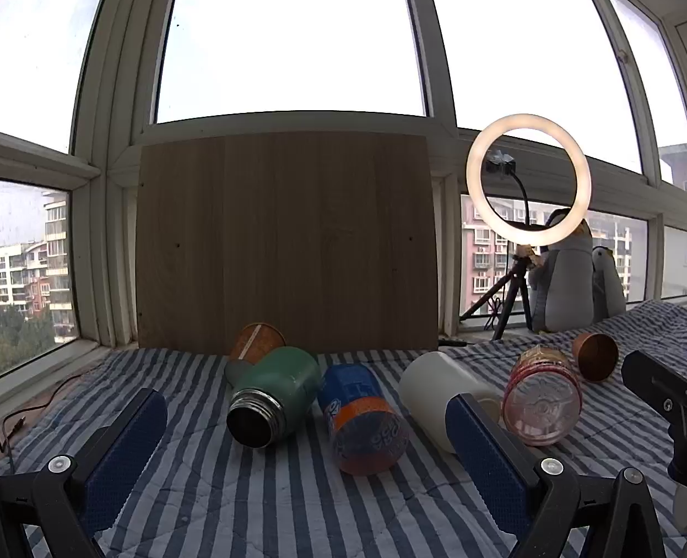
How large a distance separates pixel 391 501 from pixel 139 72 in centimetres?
83.8

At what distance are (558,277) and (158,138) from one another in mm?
891

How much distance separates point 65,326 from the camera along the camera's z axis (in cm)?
50.7

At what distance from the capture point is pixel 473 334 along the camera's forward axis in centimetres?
67.1

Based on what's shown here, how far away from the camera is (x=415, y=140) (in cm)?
58.7

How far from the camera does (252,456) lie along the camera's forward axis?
0.871ft

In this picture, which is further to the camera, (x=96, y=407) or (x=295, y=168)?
(x=295, y=168)

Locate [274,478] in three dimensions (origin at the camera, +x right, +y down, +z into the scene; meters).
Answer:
(-0.053, 0.163, 0.238)

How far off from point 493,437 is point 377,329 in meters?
0.501

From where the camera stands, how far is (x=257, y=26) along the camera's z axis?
0.575 m

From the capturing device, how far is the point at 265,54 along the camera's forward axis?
588 mm

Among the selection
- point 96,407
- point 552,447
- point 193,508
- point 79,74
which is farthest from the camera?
point 79,74

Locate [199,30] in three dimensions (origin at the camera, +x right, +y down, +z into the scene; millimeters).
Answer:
(-301, -564, 557)

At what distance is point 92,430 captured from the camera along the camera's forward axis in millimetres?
263

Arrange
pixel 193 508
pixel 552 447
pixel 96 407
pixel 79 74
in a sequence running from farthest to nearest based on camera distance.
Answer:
1. pixel 79 74
2. pixel 96 407
3. pixel 552 447
4. pixel 193 508

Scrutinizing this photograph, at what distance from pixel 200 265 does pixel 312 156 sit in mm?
271

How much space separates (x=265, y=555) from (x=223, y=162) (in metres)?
0.573

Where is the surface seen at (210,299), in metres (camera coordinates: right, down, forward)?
(-0.228, 0.034, 0.551)

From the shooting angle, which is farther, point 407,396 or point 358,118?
point 358,118

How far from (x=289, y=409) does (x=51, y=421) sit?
0.291 m

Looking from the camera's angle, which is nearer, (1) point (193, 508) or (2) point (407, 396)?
(1) point (193, 508)

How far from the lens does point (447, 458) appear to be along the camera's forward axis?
0.264m

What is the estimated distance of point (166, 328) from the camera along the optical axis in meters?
0.545
